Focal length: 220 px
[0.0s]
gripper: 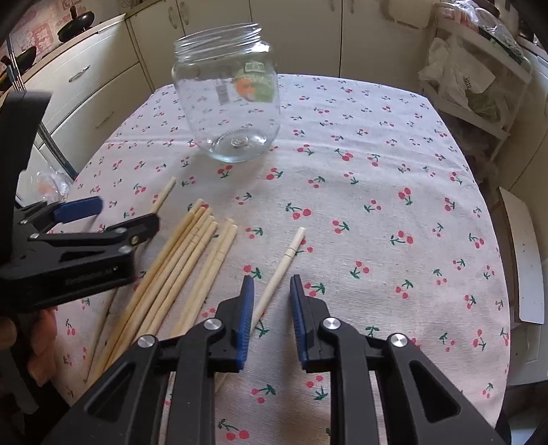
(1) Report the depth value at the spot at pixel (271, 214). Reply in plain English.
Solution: Maybe 16 centimetres.
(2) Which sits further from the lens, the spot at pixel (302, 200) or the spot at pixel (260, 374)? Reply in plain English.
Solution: The spot at pixel (302, 200) is deeper.
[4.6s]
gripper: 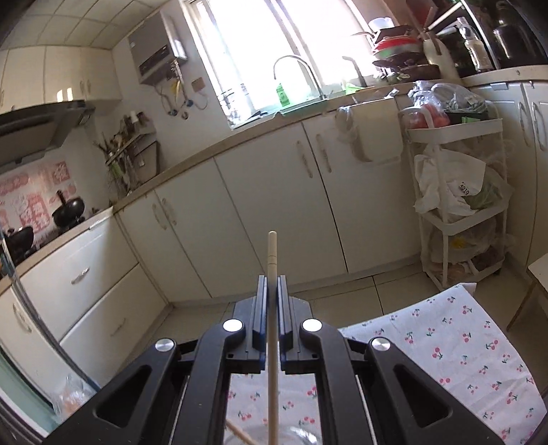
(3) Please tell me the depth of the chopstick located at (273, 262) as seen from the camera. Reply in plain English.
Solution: The chopstick located at (273, 262) sits about 14 centimetres away.
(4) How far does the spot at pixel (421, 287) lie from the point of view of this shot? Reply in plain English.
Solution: Maybe 75 centimetres.
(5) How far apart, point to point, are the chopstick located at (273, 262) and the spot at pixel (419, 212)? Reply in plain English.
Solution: About 68 centimetres.
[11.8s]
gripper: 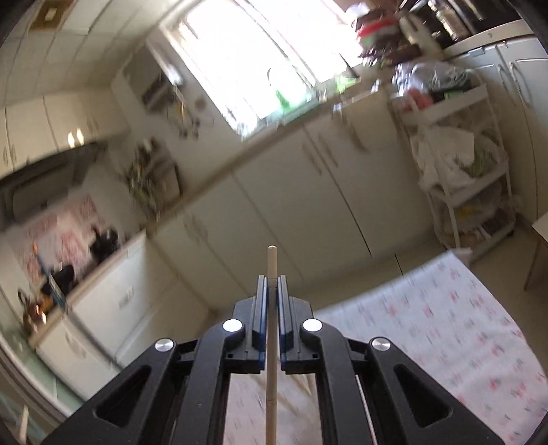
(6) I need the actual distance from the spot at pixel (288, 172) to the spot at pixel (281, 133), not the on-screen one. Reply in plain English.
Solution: Roughly 17 centimetres.
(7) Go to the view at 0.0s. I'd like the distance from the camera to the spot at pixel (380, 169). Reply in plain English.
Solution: I'd say 18 centimetres.
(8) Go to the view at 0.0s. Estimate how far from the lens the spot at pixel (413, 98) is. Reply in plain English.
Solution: Looks like 25 centimetres.
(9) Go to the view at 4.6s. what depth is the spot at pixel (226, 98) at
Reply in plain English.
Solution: Its depth is about 129 centimetres.
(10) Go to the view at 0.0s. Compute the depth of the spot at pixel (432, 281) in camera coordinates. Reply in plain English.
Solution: I'd say 12 centimetres.
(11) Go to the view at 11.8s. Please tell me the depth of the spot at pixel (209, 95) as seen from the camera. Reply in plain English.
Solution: About 132 centimetres from the camera.
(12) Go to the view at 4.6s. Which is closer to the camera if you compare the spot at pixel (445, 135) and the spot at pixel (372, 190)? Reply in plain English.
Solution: The spot at pixel (445, 135) is closer.
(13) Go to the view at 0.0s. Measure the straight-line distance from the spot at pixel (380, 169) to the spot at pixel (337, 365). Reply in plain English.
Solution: I get 17 centimetres.
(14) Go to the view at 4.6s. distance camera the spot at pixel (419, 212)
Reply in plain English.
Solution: 61 centimetres, roughly.
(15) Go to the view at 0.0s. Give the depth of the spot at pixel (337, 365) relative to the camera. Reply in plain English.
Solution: Maybe 6 centimetres.
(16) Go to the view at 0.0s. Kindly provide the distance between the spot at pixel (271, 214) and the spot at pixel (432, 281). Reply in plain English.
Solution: Just about 13 centimetres.
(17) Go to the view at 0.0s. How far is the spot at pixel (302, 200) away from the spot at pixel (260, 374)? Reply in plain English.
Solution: Roughly 12 centimetres.
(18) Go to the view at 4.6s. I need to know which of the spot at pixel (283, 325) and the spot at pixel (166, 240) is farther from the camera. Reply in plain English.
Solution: The spot at pixel (166, 240) is the more distant one.
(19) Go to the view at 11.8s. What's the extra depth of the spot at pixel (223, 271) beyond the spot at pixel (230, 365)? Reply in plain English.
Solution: by 117 centimetres
